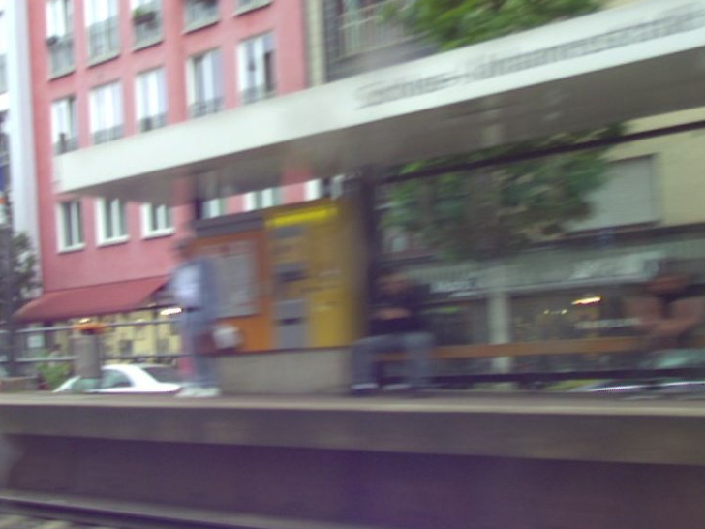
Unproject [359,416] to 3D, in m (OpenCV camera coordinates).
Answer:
(0.05, 1.22, 8.10)

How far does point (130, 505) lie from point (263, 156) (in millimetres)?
3897

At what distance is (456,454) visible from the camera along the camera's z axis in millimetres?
8433

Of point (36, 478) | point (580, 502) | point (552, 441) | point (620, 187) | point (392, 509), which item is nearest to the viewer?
point (552, 441)

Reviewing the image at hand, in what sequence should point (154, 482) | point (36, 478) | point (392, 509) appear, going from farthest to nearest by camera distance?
1. point (36, 478)
2. point (154, 482)
3. point (392, 509)

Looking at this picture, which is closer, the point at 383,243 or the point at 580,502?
the point at 580,502

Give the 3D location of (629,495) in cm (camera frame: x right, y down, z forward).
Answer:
(204, 170, 774)

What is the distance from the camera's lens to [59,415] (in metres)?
9.85

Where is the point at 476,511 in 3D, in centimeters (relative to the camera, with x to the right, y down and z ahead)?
(102, 200, 831)

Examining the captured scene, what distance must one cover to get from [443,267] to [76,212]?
19413 millimetres

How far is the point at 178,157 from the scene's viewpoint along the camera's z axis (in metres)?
9.93

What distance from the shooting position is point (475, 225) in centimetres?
1766

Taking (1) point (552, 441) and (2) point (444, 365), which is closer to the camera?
(1) point (552, 441)

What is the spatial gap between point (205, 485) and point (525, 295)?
39.6ft

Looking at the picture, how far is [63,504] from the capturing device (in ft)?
29.0

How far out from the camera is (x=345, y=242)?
10.6 meters

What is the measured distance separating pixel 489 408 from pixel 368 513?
1.77 meters

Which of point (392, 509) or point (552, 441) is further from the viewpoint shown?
point (392, 509)

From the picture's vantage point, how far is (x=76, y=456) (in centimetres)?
1068

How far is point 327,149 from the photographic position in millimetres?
10397

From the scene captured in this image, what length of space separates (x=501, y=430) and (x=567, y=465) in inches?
32.0

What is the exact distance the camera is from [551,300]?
20.5 meters

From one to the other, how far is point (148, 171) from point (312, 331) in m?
2.48
